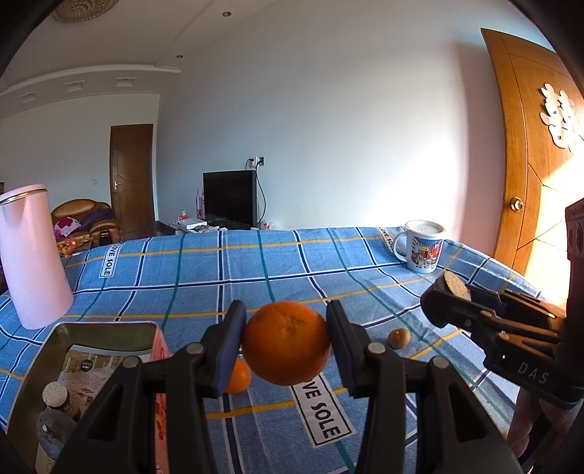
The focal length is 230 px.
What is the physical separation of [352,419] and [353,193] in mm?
1281

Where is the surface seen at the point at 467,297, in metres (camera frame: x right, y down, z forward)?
(0.134, 0.035, 0.121)

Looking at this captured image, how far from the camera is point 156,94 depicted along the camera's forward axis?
3047mm

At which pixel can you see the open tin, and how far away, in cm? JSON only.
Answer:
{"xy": [106, 332], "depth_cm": 17.1}

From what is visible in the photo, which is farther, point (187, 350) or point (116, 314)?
point (116, 314)

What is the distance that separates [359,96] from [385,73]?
0.772ft

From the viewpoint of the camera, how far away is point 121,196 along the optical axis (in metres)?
3.210

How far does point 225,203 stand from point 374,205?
123.7cm

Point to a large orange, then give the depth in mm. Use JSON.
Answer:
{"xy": [286, 343], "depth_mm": 94}

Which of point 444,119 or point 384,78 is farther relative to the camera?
point 384,78

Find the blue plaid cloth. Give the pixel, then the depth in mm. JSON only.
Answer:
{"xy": [255, 270], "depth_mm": 387}

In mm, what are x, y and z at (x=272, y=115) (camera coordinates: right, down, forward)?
(-100, -1046, 1508)

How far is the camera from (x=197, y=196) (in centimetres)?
230.7

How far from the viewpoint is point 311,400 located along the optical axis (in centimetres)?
16.2

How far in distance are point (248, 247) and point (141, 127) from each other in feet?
14.499

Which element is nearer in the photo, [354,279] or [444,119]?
[354,279]

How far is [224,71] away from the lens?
1750 millimetres

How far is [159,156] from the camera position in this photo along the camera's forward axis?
132.18 inches

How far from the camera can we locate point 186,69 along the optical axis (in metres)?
2.261

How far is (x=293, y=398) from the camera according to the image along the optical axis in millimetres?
165
